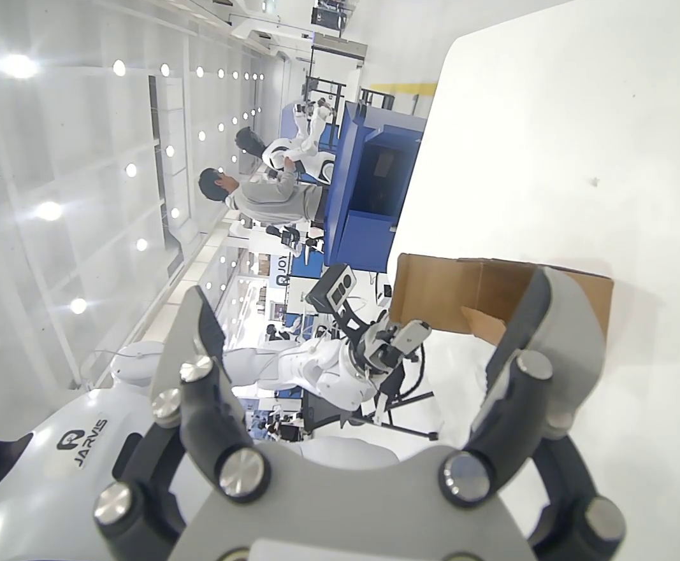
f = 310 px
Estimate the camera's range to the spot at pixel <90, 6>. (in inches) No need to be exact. about 141 in
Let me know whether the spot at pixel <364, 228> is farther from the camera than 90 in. no
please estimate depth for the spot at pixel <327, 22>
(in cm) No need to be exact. about 569 cm
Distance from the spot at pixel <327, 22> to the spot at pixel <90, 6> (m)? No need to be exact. about 4.02 m
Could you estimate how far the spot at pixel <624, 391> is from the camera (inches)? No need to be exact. about 9 in
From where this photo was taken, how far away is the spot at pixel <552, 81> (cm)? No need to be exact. about 34 cm
